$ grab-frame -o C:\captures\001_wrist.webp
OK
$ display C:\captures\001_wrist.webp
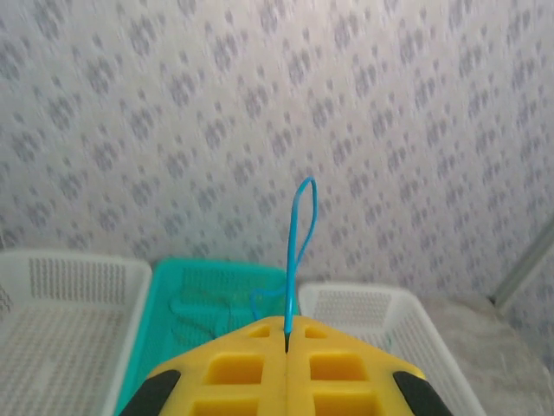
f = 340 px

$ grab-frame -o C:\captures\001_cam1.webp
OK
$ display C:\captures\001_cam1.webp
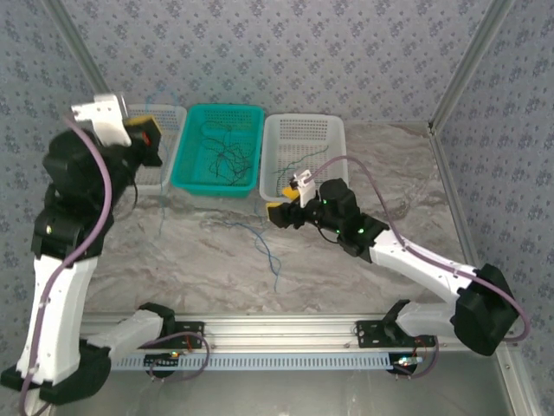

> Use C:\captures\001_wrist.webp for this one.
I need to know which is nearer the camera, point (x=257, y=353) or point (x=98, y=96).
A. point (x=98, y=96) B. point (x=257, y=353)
B. point (x=257, y=353)
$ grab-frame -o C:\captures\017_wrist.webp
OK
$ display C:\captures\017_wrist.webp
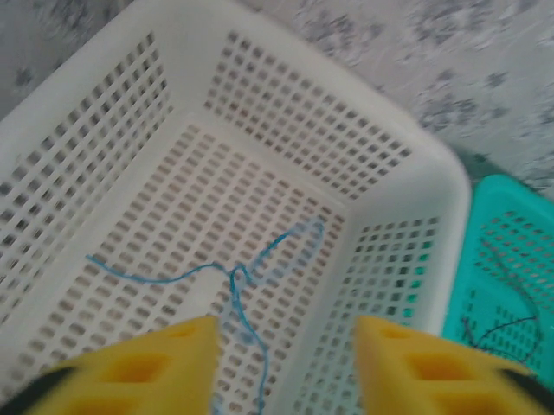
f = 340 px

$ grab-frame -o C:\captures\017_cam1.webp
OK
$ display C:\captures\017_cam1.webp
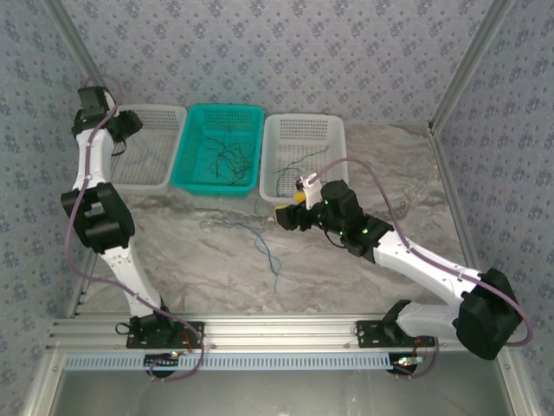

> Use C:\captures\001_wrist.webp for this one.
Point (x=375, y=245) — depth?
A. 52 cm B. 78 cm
B. 78 cm
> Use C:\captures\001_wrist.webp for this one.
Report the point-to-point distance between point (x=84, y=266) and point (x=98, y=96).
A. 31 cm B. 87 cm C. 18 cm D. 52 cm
A. 31 cm
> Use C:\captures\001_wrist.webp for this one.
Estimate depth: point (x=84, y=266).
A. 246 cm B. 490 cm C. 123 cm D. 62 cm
D. 62 cm
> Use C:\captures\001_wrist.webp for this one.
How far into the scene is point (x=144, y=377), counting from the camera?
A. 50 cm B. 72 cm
A. 50 cm
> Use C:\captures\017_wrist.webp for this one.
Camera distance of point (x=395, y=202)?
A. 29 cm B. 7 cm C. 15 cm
A. 29 cm
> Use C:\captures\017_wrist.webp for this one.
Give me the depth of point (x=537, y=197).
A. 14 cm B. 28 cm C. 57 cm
B. 28 cm
